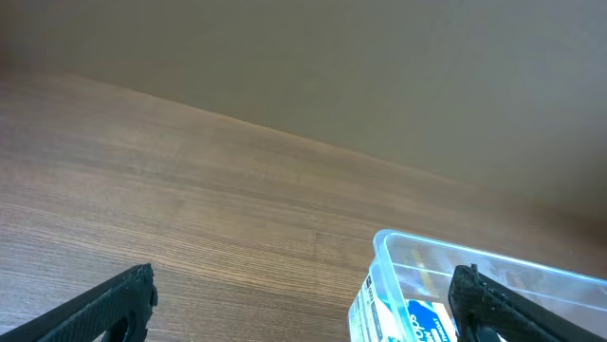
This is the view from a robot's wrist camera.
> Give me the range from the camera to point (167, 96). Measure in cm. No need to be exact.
58 cm.
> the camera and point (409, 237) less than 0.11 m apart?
No.
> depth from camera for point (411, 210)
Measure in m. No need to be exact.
0.50 m.
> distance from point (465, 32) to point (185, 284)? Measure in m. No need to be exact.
0.56 m.
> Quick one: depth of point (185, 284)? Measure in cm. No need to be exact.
27 cm.
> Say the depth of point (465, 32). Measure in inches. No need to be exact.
20 in.
